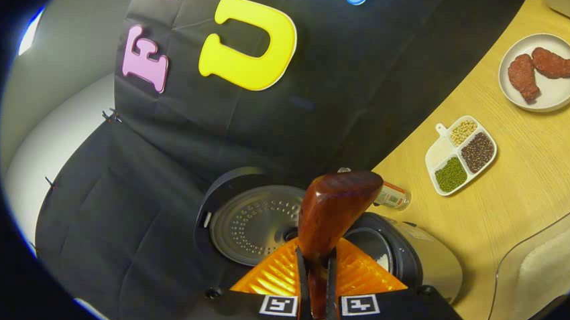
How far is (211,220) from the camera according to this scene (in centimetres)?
29.7

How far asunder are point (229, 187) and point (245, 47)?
1.780ft

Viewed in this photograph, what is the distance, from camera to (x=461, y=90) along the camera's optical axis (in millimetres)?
402

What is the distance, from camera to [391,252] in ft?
0.721

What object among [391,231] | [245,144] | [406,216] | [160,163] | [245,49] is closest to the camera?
[391,231]

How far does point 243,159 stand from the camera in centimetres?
90.1

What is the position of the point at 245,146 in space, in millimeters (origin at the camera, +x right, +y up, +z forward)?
(-159, 58, 854)

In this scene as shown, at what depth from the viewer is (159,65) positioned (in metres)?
0.738

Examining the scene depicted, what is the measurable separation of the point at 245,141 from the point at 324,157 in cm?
31.6

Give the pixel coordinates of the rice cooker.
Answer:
(424,268)

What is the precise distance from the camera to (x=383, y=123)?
2.076 ft

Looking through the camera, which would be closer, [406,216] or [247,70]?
[406,216]

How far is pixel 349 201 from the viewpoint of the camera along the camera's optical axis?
0.082m

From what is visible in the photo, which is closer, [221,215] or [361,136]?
[221,215]

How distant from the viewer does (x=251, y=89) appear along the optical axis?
2.216 feet

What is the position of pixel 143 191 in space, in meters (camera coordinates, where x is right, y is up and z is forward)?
(-0.709, -0.186, 0.887)

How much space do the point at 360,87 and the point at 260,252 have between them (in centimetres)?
55.8

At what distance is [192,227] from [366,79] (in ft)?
3.087
